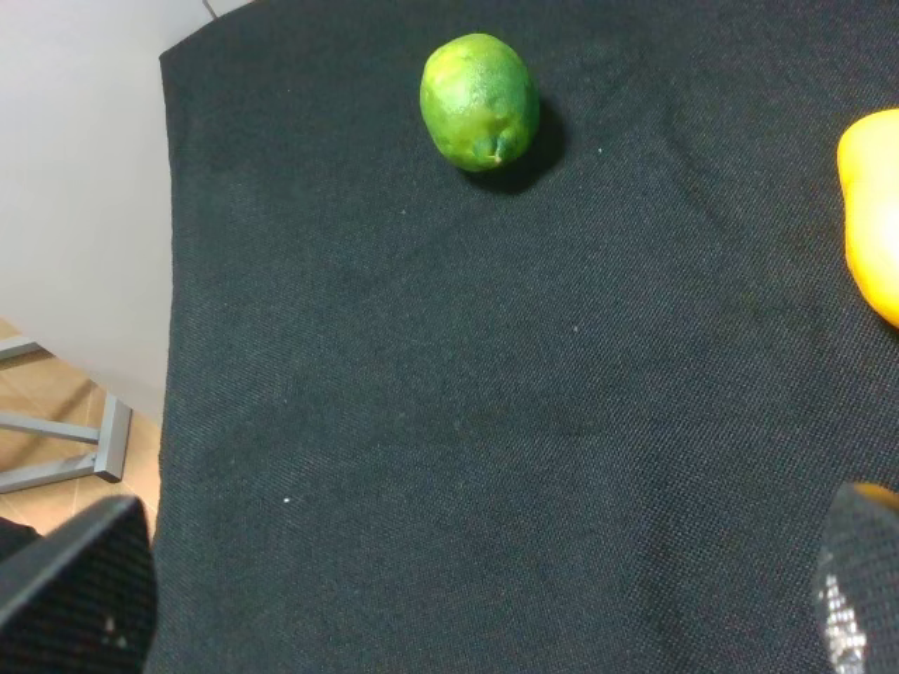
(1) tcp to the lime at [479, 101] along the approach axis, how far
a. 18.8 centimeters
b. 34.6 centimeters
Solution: b.
